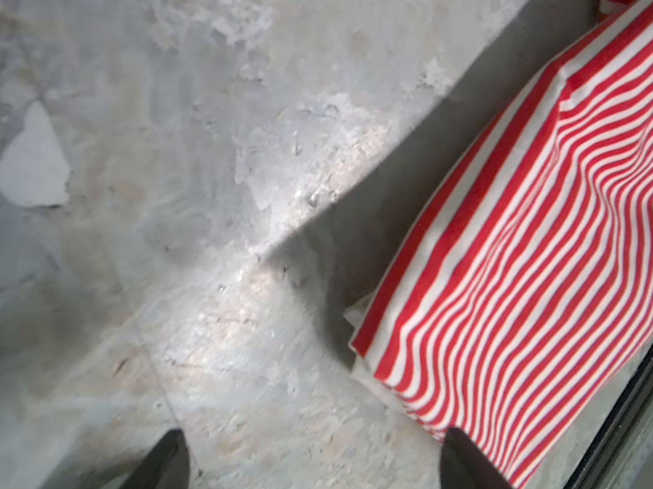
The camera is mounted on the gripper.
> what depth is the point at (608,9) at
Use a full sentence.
Along the camera's viewing axis, the point at (608,9) is 17.0 cm out.
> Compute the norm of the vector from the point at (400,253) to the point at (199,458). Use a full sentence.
The estimated distance from the point at (199,458) to the point at (400,253) is 9.1 cm.
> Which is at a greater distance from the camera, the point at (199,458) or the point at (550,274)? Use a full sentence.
When the point at (199,458) and the point at (550,274) are compared by camera distance, the farther is the point at (550,274).
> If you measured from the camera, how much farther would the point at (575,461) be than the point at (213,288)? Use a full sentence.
The front-to-back separation from the point at (213,288) back to the point at (575,461) is 20.3 cm.
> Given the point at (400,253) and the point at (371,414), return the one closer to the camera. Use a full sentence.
Measured from the camera, the closer of the point at (400,253) and the point at (371,414) is the point at (400,253).
